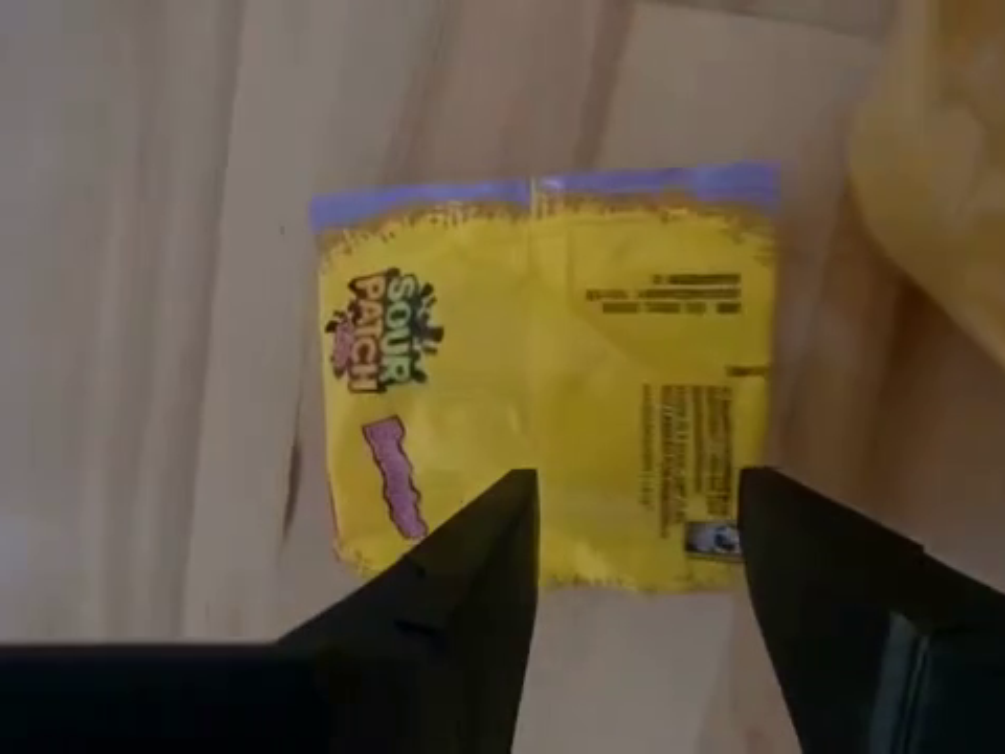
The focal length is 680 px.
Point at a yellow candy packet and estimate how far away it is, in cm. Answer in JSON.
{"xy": [547, 398], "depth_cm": 11.5}
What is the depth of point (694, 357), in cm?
11.1
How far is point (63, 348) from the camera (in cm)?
14.1
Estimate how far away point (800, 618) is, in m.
0.082
